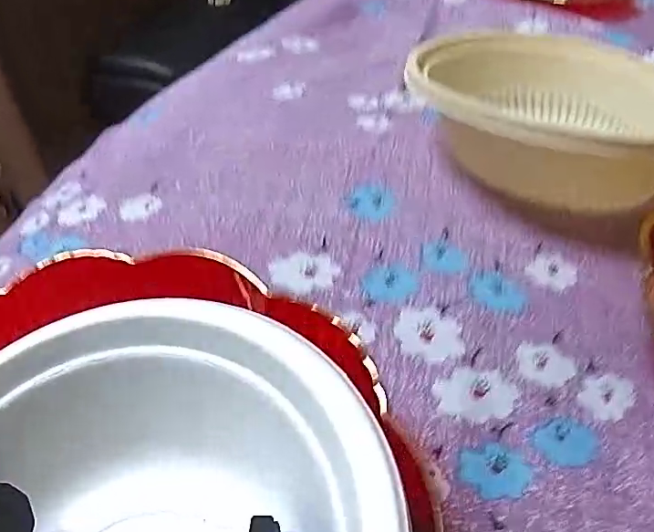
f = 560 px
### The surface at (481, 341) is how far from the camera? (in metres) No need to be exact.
0.19

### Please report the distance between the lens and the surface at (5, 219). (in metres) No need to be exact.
1.35

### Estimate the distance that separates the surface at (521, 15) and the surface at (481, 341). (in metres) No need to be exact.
0.35

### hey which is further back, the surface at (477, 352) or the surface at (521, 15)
surface at (521, 15)

